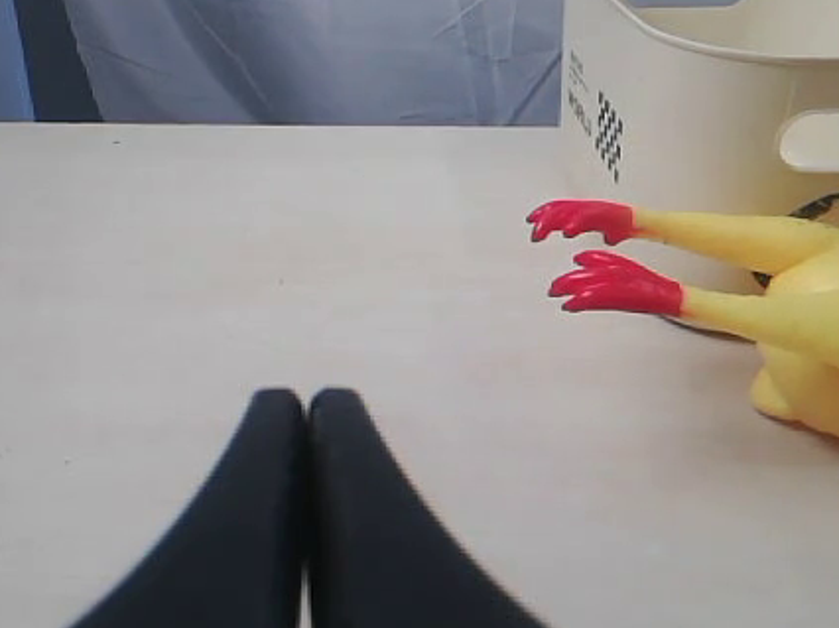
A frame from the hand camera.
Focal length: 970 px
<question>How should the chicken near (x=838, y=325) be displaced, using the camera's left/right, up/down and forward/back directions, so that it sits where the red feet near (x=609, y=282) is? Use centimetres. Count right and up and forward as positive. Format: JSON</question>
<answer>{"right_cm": -8, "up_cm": 2, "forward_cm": 0}</answer>
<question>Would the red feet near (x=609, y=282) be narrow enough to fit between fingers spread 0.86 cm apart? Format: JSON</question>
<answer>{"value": false}</answer>
